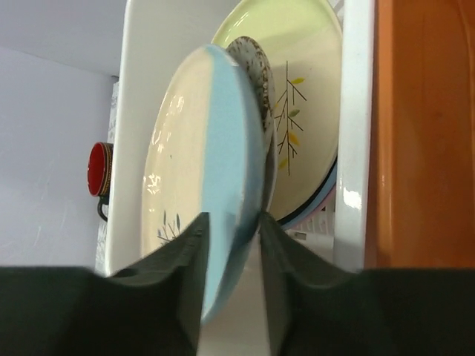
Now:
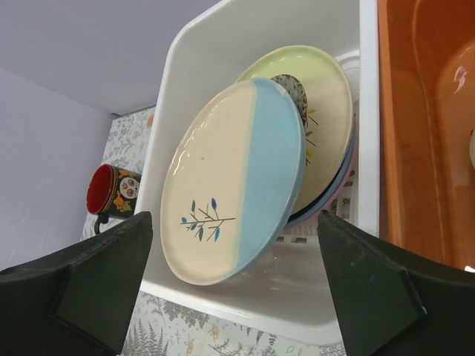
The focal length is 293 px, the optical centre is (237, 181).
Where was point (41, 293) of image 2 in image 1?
on the gripper
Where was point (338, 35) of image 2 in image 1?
out of view
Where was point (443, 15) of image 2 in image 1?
out of view
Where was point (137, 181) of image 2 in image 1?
hidden
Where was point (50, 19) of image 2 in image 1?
out of view
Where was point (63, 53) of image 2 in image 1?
[33, 17]
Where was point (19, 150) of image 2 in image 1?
[24, 129]
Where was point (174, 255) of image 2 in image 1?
hidden
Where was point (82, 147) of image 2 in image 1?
[86, 117]
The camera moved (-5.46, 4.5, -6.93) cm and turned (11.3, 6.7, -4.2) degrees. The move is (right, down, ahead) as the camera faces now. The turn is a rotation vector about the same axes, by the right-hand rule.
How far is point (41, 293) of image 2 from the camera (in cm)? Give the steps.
Same point in image 1: it moves with the camera, so can't triangulate
Depth by eye ≈ 6.5 cm
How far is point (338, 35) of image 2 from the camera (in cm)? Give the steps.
Same point in image 1: out of view, so can't triangulate
Depth by eye ≈ 35.8 cm
